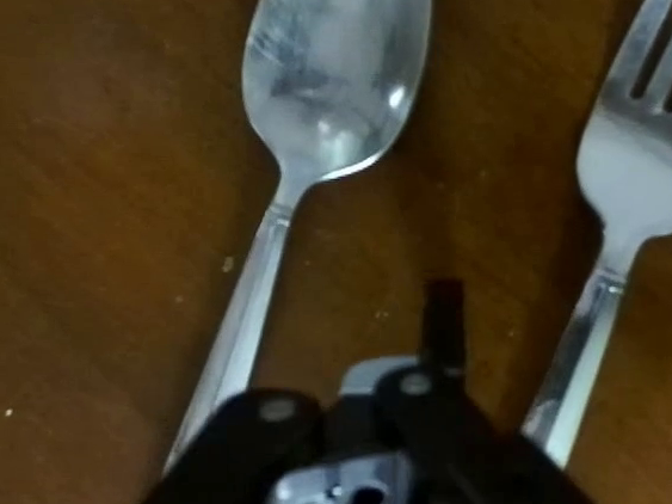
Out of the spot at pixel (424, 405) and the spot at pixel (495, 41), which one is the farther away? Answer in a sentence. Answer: Between the spot at pixel (495, 41) and the spot at pixel (424, 405), the one that lies farther from the camera is the spot at pixel (495, 41).
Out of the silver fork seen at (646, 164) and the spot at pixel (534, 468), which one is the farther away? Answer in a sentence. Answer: Between the spot at pixel (534, 468) and the silver fork seen at (646, 164), the one that lies farther from the camera is the silver fork seen at (646, 164).
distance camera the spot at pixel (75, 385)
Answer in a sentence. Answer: The z-distance from the camera to the spot at pixel (75, 385) is 187 mm.
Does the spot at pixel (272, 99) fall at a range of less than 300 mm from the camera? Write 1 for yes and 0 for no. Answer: 1
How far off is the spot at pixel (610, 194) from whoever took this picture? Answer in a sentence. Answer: Relative to the camera, the spot at pixel (610, 194) sits at a depth of 164 mm.
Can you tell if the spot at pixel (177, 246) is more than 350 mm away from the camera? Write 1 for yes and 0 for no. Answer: 0
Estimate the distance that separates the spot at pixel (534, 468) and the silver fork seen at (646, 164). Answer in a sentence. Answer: As the crow flies, the spot at pixel (534, 468) to the silver fork seen at (646, 164) is 88 mm.
